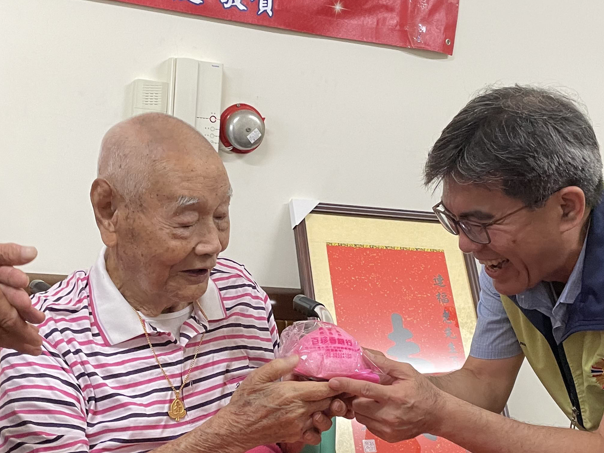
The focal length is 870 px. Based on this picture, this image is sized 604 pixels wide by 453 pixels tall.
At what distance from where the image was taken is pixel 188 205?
155 cm

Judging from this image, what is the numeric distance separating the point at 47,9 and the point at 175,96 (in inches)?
17.1

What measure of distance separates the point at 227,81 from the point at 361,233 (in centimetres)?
65

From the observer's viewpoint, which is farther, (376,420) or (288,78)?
(288,78)

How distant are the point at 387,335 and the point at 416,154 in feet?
2.25

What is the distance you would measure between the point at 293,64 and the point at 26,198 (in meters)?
0.95

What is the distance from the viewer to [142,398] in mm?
1527

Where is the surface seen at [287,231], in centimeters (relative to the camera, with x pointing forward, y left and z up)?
(289, 5, -2)

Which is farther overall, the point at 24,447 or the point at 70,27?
the point at 70,27

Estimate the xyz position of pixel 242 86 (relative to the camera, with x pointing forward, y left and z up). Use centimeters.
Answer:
(282, 19, 44)

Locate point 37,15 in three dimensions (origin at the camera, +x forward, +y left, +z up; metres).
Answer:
(2.57, 0.76, 0.60)

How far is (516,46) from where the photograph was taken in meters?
3.17

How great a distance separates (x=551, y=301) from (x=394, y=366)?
0.35 meters

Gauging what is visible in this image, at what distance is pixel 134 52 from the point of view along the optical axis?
8.80ft

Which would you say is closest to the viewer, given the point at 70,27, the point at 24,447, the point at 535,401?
the point at 24,447

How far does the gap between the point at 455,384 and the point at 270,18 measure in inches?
57.6

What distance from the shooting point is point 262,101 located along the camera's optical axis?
285 centimetres

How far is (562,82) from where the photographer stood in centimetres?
324

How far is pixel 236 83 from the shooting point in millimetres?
2811

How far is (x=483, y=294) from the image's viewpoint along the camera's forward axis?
188 cm

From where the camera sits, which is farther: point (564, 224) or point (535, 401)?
point (535, 401)

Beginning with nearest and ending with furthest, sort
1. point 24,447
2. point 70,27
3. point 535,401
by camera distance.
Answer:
point 24,447 < point 70,27 < point 535,401

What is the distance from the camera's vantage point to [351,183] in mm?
2976
